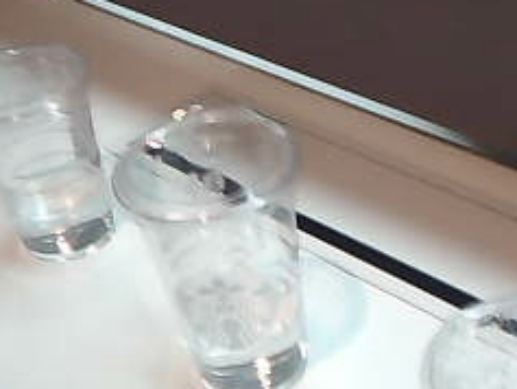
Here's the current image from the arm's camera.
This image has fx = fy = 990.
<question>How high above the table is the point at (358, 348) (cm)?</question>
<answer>0 centimetres</answer>
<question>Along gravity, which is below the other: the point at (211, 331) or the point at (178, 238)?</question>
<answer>the point at (211, 331)</answer>
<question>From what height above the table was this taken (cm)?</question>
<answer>42 centimetres</answer>
